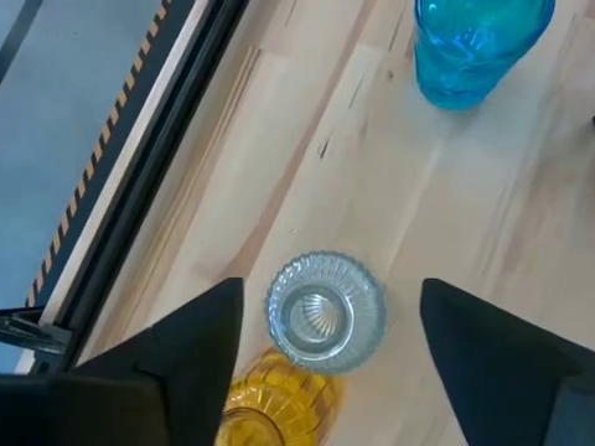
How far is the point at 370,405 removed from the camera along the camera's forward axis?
10.28 inches

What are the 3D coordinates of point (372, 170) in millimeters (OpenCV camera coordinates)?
(53, -37, 285)

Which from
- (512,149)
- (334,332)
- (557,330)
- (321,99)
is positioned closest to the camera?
(334,332)

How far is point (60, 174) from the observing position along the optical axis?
135.4cm

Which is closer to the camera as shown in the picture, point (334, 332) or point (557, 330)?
point (334, 332)

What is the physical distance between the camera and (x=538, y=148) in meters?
0.27

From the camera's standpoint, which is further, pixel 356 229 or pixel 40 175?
pixel 40 175

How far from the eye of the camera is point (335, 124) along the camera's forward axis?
295mm

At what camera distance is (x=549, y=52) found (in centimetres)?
27.5

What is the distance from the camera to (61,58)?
56.22 inches

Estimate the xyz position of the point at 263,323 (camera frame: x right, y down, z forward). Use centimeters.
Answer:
(-2.4, 7.1, 28.2)

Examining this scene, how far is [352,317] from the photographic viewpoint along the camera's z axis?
6.00 inches

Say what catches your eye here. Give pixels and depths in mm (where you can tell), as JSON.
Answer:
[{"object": "clear ribbed vase", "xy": [325, 314]}, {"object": "amber vase", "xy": [273, 397], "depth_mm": 184}]

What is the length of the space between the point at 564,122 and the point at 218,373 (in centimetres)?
28.6

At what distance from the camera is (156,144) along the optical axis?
11.90 inches

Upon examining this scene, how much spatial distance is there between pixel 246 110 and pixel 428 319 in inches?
9.72

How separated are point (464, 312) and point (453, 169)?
8.40 inches

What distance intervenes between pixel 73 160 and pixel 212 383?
4.893 feet
